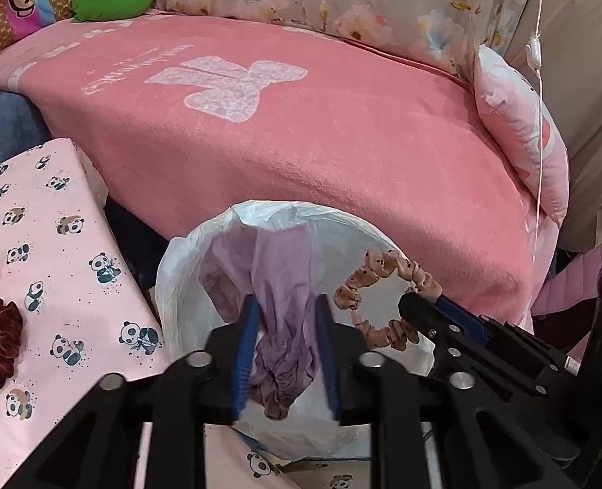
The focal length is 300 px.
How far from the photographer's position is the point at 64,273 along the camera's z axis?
0.218 meters

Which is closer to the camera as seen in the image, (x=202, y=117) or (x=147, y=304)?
(x=147, y=304)

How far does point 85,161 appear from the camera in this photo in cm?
40.8

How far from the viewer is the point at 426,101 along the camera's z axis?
53.9 cm

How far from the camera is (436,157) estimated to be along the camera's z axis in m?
0.408

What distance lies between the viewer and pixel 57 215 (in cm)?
25.2

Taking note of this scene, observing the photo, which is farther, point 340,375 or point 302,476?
point 302,476

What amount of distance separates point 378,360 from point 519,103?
60.6 centimetres

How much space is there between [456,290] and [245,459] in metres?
0.323

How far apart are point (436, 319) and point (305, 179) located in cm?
22.9

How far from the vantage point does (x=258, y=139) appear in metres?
0.341

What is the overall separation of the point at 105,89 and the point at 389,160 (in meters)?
0.460

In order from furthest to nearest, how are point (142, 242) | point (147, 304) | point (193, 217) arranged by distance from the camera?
point (142, 242)
point (193, 217)
point (147, 304)

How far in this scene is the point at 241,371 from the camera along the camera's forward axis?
0.273 ft

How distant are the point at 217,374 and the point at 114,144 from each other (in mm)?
456

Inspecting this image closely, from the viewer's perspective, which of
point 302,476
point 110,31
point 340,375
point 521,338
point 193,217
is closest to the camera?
point 340,375

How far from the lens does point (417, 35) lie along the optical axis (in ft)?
2.136

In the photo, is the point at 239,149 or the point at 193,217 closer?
the point at 239,149

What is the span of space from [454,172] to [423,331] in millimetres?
332

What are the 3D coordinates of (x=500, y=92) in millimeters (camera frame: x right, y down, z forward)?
(386, -281, 415)

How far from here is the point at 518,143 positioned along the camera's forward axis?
0.459 m

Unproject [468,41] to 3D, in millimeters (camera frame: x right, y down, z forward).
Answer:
(491, -568, 602)

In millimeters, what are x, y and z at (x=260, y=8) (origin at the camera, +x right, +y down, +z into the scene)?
(-125, -761, 733)
